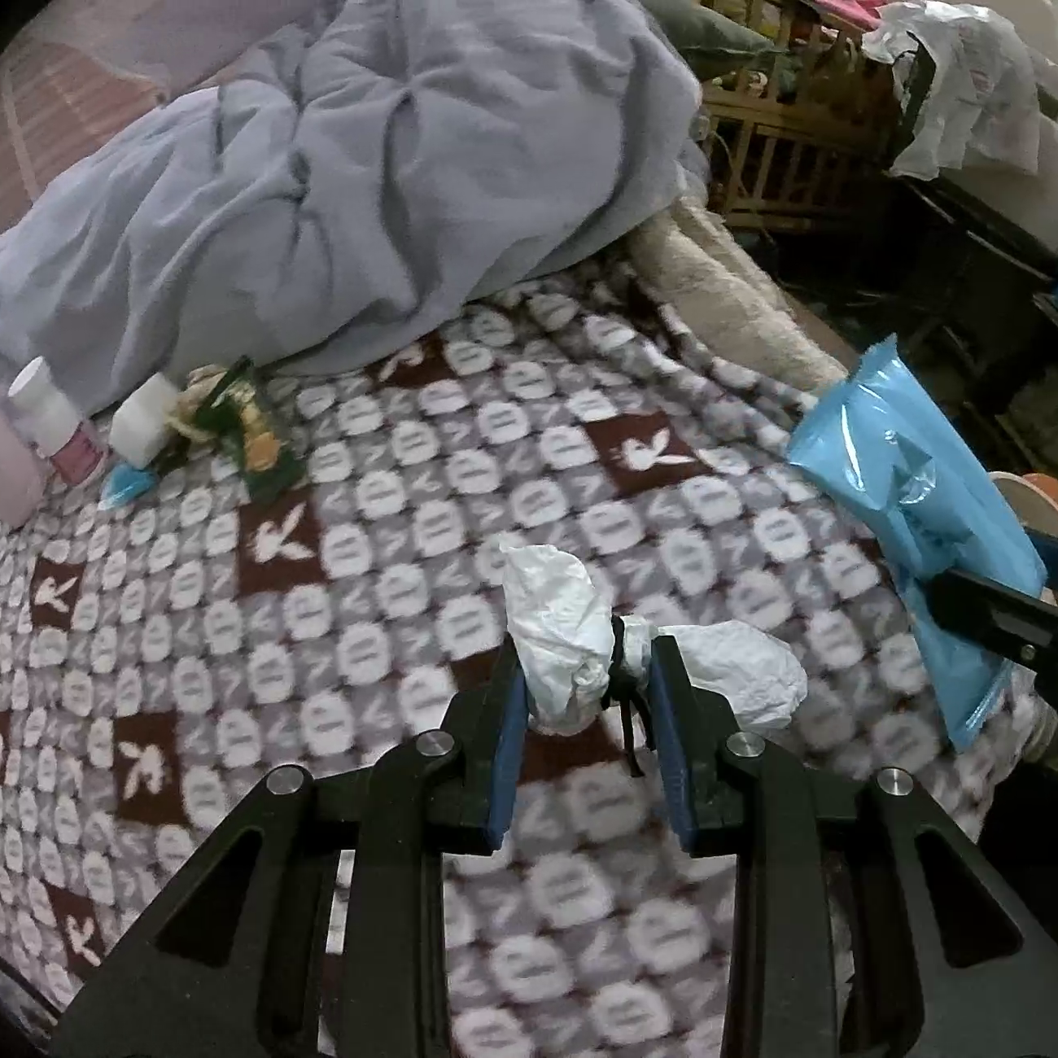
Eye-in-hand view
Checking: how far is the white tissue at pixel 556,611 from my camera right now (inches)? A rough figure will do.
Around 4 inches.

Roughly how long would you say the white tissue at pixel 556,611 is (inches)? A rough figure will do.
Around 2 inches.

Please check if the white tissue at pixel 556,611's width goes beyond 0.4 inches. Write 1 for yes and 0 for no.
1

